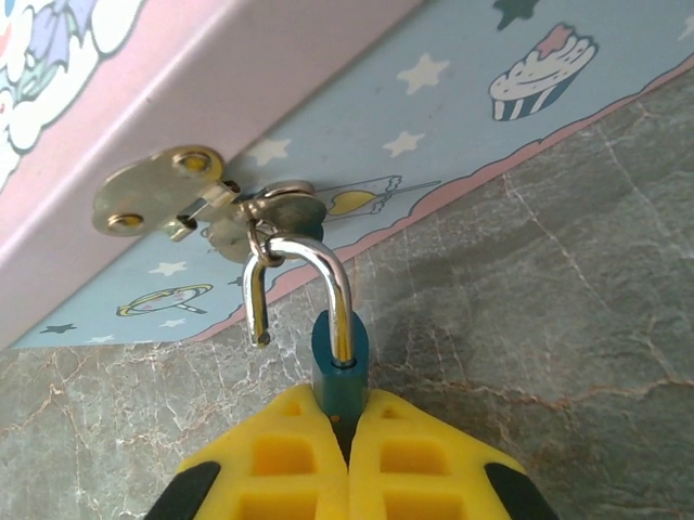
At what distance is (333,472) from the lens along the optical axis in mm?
62

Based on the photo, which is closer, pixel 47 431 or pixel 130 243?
pixel 130 243

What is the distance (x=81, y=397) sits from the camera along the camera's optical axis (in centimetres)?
19.0

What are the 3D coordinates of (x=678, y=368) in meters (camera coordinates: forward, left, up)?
(0.075, -0.058, -0.020)

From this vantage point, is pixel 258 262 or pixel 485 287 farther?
pixel 485 287

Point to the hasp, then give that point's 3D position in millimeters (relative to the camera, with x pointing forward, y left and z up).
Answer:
(164, 190), at (58, 26, 9)

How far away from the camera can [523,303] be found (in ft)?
0.297

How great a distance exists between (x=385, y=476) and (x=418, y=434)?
0.044 ft

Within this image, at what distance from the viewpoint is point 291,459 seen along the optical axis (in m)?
0.072

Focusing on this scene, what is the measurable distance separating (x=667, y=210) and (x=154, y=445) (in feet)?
0.564

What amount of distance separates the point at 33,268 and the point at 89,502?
16.2cm

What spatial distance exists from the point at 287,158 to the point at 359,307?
58 mm

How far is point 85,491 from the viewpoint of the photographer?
179mm

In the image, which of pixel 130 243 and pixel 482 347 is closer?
pixel 130 243

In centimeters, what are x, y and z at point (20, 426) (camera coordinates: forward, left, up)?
(22.2, 17.5, -9.0)

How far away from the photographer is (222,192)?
2.50 inches

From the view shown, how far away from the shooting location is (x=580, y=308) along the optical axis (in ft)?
0.277

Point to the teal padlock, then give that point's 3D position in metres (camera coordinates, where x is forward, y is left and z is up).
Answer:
[339, 374], at (0.076, 0.002, -0.021)

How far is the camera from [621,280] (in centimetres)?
8.1
